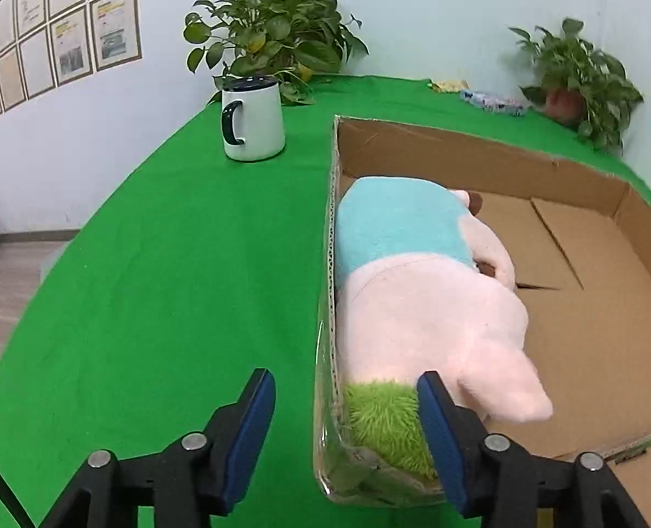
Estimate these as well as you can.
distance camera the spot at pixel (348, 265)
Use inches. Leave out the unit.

6.0

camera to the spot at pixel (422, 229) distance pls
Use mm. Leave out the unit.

158

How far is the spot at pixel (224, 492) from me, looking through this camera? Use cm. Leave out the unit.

6.0

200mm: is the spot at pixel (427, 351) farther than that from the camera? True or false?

False

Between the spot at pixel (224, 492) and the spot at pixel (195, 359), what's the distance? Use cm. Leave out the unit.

17.0

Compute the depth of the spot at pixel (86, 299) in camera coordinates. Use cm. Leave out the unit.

25.2

